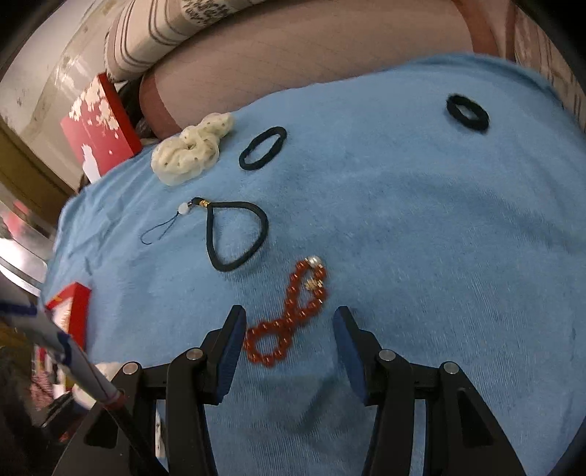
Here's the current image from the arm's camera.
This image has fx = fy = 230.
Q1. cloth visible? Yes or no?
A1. yes

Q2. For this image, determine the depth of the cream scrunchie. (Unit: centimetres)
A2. ~22.9 centimeters

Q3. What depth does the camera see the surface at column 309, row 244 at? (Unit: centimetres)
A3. ~14.1 centimeters

